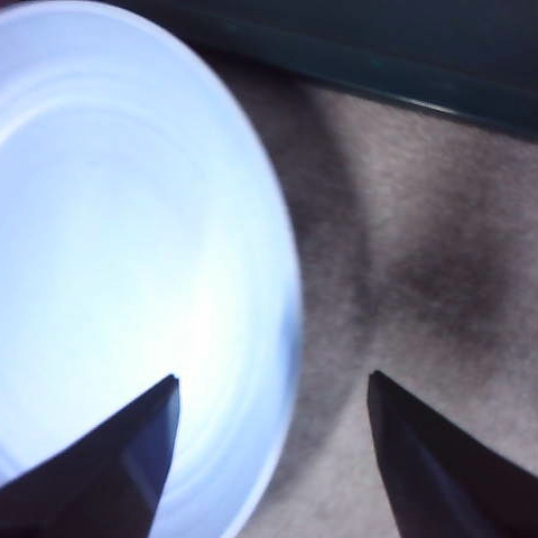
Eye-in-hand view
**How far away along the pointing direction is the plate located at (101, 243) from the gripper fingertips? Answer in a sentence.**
Along where the gripper points, the separation between its tips and the plate located at (101, 243) is 72 millimeters.

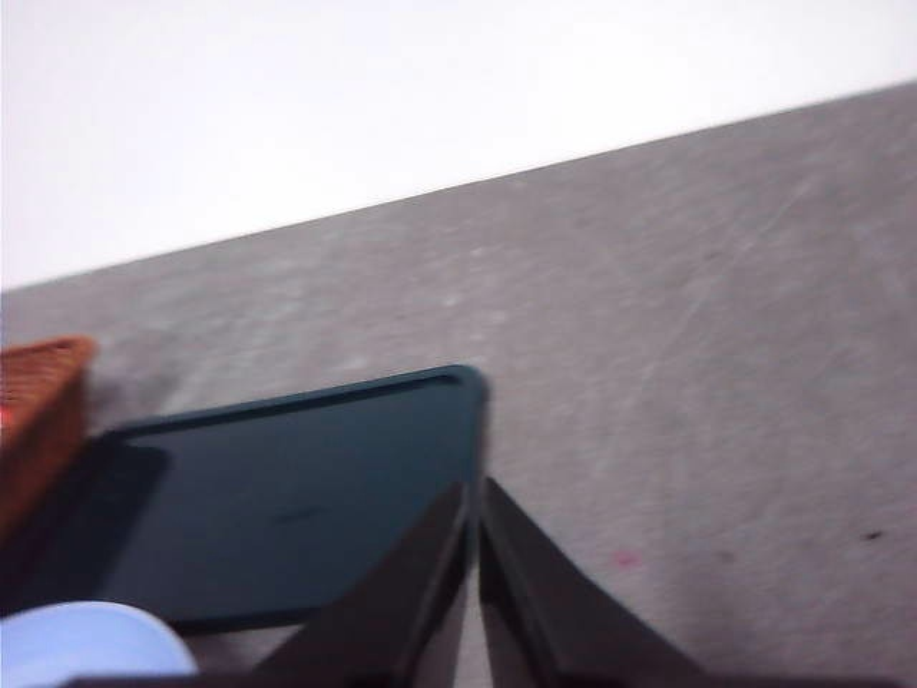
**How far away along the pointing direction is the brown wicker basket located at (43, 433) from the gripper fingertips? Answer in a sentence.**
Along where the gripper points, the separation between its tips and the brown wicker basket located at (43, 433) is 239 millimeters.

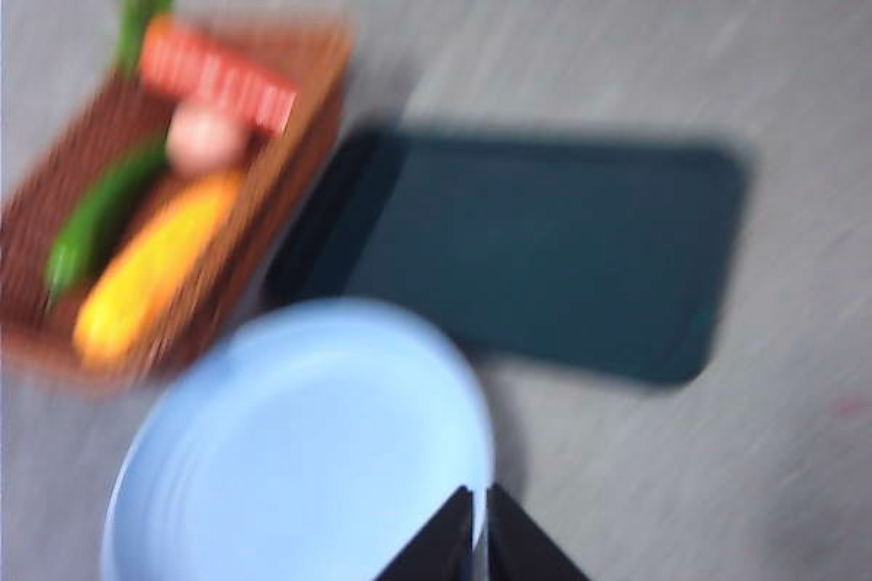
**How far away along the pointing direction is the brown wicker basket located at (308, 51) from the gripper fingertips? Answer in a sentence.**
Along where the gripper points, the separation between its tips and the brown wicker basket located at (308, 51) is 401 millimeters.

